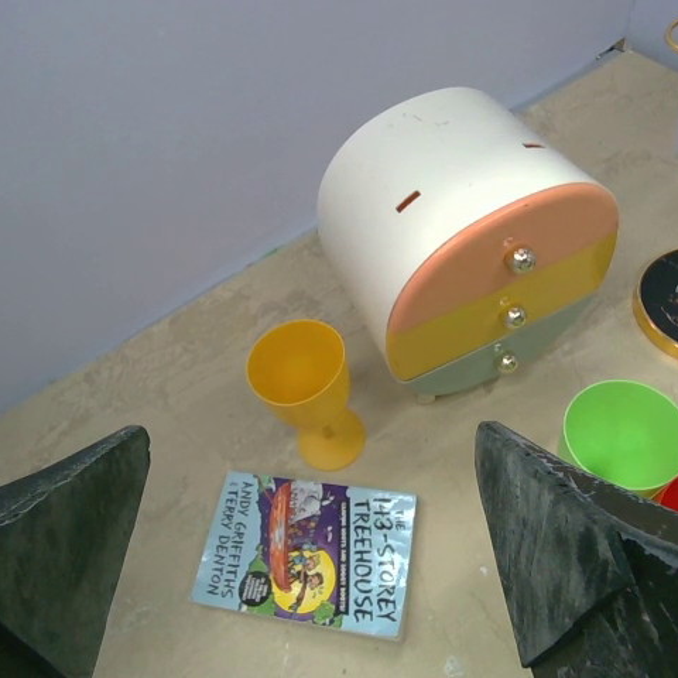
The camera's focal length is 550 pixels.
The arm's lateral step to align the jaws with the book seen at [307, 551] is 2.2 cm left.
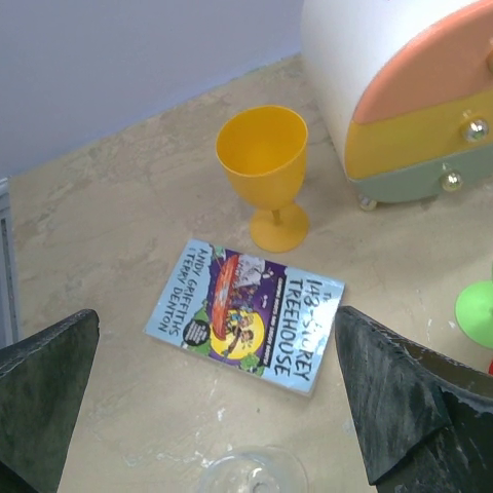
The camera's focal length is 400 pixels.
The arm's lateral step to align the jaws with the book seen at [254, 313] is 2.8 cm right.
